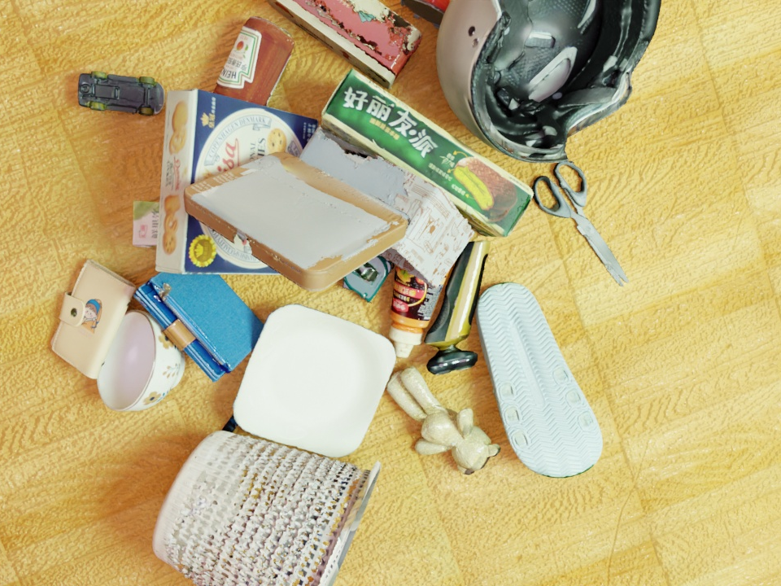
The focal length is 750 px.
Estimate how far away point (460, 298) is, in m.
0.844
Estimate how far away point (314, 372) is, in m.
0.864
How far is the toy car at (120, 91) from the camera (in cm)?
83.5
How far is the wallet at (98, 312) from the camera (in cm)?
84.6
